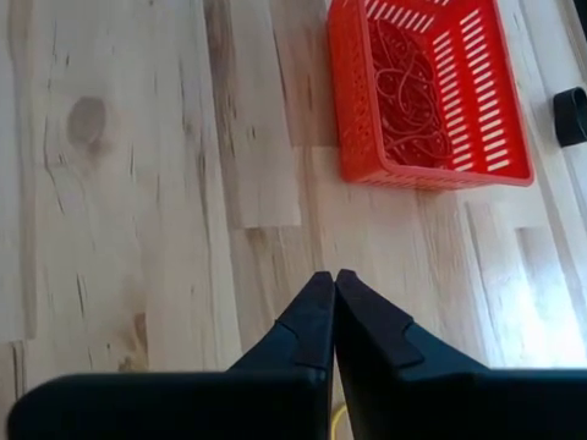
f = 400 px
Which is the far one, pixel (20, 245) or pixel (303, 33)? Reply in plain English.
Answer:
Pixel (303, 33) is farther.
